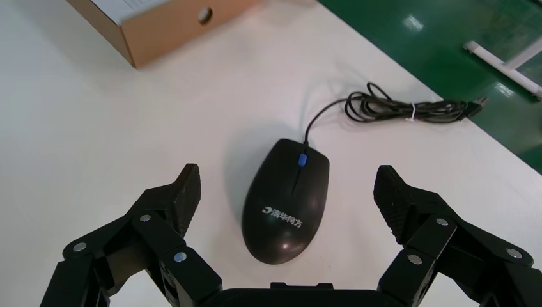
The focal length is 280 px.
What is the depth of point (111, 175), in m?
0.208
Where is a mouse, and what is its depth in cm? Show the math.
Location: (287, 195)
Endpoints: (268, 263), (302, 143)
Size in the image = sqrt((302 - 268)**2 + (263 - 143)**2) = 125 px
Physical size ~ 9.8 cm
Depth = focal length * physical size / size in the image = 280 * 9.8 / 125 = 22.0 cm
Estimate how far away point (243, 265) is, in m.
0.201
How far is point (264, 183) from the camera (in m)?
0.205
